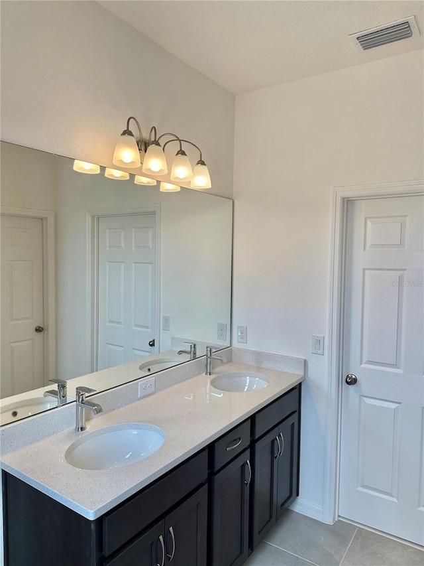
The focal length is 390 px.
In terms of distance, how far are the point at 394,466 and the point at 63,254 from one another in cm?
223

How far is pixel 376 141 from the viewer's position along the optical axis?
88.4 inches

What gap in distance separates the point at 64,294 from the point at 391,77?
2.11 metres

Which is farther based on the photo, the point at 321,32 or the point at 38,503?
the point at 321,32

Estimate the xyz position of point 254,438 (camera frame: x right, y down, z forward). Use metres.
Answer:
(0.22, 0.81, 2.01)

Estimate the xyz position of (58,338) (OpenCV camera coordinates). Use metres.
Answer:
(-0.68, 0.25, 1.70)

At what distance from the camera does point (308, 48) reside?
2.10 m

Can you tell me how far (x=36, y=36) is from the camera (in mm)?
1510

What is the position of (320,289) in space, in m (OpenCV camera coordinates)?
(0.69, 0.04, 2.45)

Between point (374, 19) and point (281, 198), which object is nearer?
point (374, 19)

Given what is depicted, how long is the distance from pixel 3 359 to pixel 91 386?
46 centimetres

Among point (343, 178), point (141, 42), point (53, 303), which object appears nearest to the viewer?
point (53, 303)

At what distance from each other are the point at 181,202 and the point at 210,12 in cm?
98

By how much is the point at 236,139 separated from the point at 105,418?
202cm

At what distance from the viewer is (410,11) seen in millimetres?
1778

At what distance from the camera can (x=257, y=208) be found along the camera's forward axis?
269 cm

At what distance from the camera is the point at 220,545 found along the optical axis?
1767 millimetres

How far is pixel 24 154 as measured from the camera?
1503mm

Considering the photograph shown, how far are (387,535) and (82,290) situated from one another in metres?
2.30

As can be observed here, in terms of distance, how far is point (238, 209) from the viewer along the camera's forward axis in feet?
9.07

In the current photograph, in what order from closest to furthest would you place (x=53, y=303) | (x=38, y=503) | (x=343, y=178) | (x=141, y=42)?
(x=38, y=503) < (x=53, y=303) < (x=141, y=42) < (x=343, y=178)

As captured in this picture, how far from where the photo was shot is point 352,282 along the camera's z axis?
2.43 m

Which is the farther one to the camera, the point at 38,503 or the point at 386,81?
the point at 386,81
